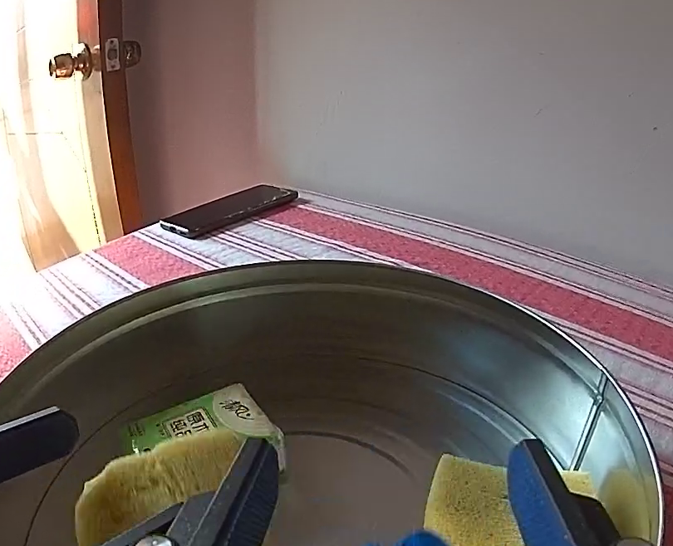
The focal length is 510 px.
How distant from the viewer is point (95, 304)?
39.4 cm

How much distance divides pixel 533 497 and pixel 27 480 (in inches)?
8.82

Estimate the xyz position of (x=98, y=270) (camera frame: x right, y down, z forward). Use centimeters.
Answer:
(-23.1, -0.6, 45.8)

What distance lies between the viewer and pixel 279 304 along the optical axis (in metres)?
0.281

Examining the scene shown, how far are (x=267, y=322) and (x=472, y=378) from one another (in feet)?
0.379

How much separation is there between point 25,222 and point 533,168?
128.5 centimetres

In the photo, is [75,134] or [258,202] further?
[75,134]

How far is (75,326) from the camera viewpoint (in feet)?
0.744

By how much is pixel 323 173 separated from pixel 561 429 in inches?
19.63

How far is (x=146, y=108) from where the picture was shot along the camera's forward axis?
0.888 m

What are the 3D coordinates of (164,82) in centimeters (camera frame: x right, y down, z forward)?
(-30.8, -33.8, 82.2)

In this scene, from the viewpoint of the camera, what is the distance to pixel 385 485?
21.6 centimetres

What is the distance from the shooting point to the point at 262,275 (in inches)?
10.97

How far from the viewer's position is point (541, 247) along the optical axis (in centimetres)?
46.8

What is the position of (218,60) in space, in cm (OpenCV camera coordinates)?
(-18.2, -32.3, 71.2)

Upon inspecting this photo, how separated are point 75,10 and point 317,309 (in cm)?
75.8

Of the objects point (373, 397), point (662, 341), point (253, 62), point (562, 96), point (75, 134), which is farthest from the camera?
point (75, 134)

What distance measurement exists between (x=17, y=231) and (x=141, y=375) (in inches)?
52.63

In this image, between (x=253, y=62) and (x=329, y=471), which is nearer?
(x=329, y=471)

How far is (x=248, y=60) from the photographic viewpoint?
0.671 m

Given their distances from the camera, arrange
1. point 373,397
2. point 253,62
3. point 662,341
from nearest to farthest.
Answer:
point 373,397
point 662,341
point 253,62

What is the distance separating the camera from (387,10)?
19.88 inches

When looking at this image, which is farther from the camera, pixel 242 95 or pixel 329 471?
pixel 242 95
